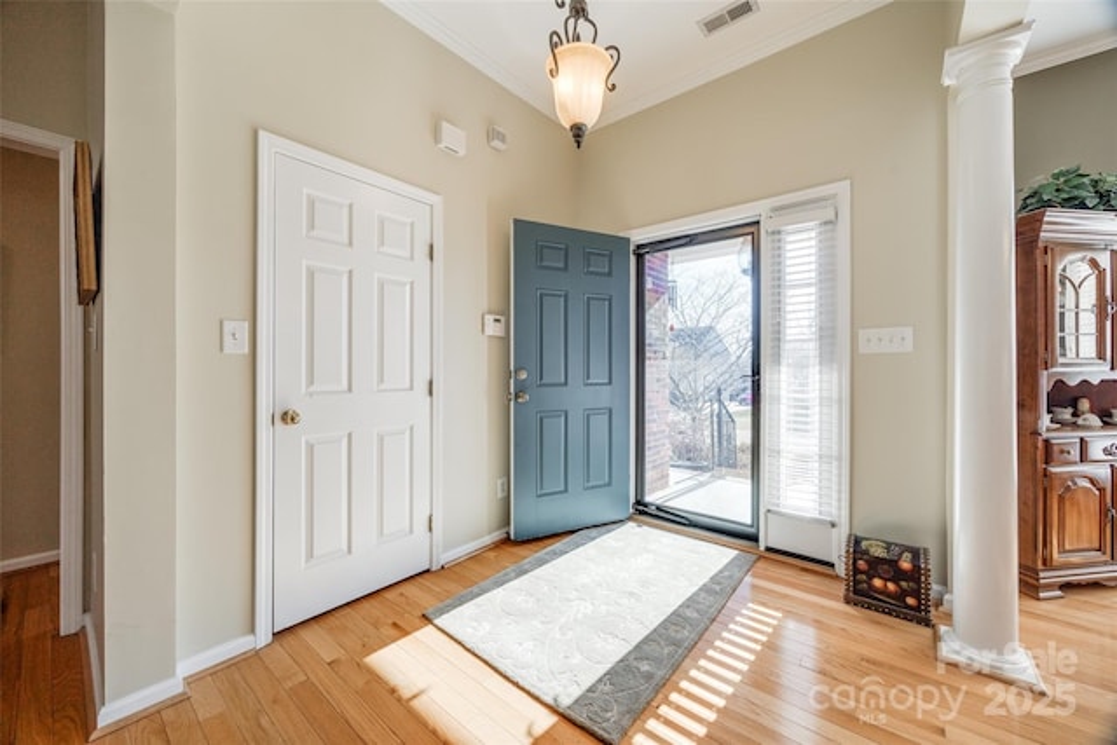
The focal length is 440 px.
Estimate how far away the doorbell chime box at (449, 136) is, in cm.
253.1
